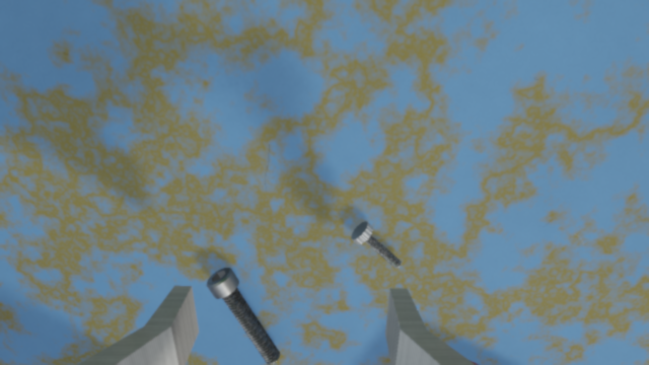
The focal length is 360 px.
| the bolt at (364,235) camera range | 6 inches |
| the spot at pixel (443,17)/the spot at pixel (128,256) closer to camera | The spot at pixel (443,17) |
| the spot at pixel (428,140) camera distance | 5 inches |
